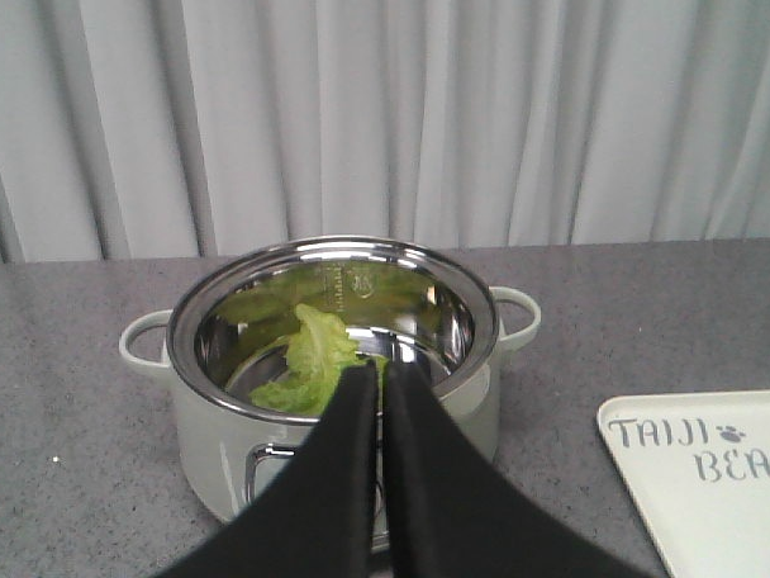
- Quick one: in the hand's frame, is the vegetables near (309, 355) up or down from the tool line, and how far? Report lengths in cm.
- Go 19.5 cm down.
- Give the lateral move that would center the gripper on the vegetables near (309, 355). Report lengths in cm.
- Close to 4.6 cm to the left.
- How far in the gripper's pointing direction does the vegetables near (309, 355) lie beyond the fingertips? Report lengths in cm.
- About 33.6 cm along the axis.
